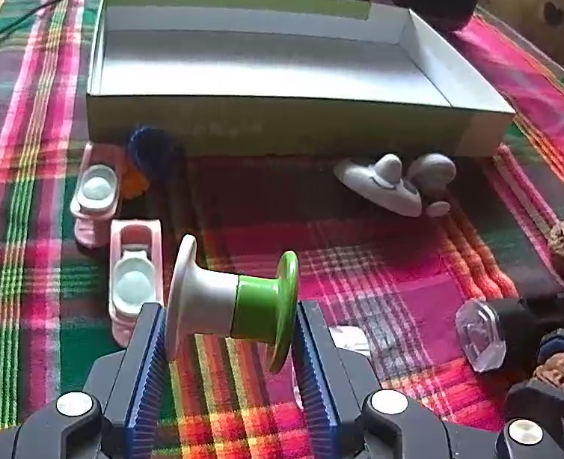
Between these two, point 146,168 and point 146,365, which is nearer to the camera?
point 146,365

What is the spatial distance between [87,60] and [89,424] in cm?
25.3

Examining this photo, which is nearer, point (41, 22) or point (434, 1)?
point (41, 22)

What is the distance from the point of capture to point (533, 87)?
1.280 feet

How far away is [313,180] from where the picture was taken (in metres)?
0.224

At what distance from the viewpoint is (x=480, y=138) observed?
0.855 ft

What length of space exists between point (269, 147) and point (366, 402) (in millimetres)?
160

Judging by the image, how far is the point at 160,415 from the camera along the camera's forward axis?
0.135 meters

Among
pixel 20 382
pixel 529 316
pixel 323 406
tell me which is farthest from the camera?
pixel 529 316

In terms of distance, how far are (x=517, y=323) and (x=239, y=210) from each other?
0.414 ft

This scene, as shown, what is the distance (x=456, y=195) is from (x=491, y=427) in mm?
131

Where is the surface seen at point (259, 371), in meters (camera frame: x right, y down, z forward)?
(-0.007, 0.049, 0.153)

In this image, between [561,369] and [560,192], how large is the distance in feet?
0.597

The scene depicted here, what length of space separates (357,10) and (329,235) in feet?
0.713

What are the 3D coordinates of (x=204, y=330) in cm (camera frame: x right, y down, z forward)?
(-1.9, 2.5, 11.3)

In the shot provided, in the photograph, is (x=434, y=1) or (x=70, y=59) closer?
(x=70, y=59)

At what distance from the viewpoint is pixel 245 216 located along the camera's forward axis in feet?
0.655

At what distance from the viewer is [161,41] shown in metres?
0.289

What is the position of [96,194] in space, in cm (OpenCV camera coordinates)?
(-6.9, -1.3, 16.2)

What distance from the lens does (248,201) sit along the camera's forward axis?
0.678ft

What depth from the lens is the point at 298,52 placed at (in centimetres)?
31.5

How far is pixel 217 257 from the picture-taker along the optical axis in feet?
0.597

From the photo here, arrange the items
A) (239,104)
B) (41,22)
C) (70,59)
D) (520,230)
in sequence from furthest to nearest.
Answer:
(41,22), (70,59), (520,230), (239,104)
